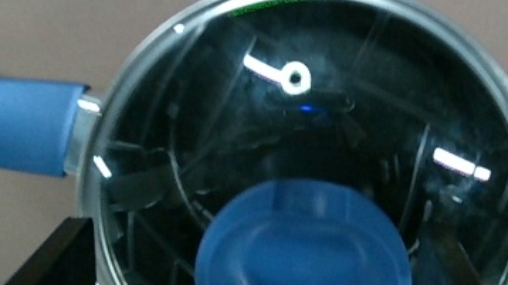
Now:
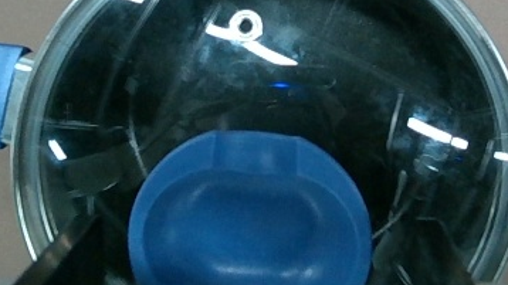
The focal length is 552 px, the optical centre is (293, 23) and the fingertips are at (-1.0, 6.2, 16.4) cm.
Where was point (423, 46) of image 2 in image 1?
[448, 82]
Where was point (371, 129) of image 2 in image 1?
[397, 157]
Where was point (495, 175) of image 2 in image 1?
out of view
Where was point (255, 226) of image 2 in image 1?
[305, 265]
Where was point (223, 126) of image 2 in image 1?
[271, 166]
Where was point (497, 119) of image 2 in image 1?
out of view
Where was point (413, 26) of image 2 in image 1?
[439, 65]
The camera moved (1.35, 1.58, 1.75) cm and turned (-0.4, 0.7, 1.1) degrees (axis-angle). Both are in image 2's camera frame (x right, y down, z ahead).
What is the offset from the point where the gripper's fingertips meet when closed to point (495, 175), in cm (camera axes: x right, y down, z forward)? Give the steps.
In image 1: out of view, so can't triangulate
Depth by eye ~ 18.0 cm
Right of the camera = (x - centre x) * depth / focal length = (495 - 293) * 18.0 / 552 = 6.6 cm
Down from the camera = (y - centre y) * depth / focal length = (175 - 23) * 18.0 / 552 = 5.0 cm
From the fingertips = (right, down, depth) - fingertips = (6.6, 5.0, 18.0) - (-1.0, 6.2, 16.4) = (7.6, -1.2, 1.6) cm
If I closed now, would that point be between the fingertips? no
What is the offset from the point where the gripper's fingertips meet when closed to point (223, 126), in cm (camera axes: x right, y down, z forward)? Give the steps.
In image 1: (271, 166)
Lens distortion: small
With the camera's turn undone = (271, 166) rotated by (0.4, -0.7, -1.1) degrees = (267, 162)
Disparity in x = 267 - 223 = 44 px
Pixels from centre = 267 - 293 = -26 px
Depth = (focal length * move right - pixels from centre * move ahead) / disparity = (552 * 1.35 - (-26) * 1.75) / 44 = (745.2 - (-45.5)) / 44 = 790.7 / 44 = 18.0 cm
Right of the camera = (x - centre x) * depth / focal length = (223 - 293) * 18.0 / 552 = -2.3 cm
Down from the camera = (y - centre y) * depth / focal length = (126 - 23) * 18.0 / 552 = 3.4 cm
From the fingertips = (right, down, depth) - fingertips = (-2.3, 3.4, 18.0) - (-1.0, 6.2, 16.4) = (-1.3, -2.8, 1.6) cm
If I closed now, would that point be between the fingertips? no
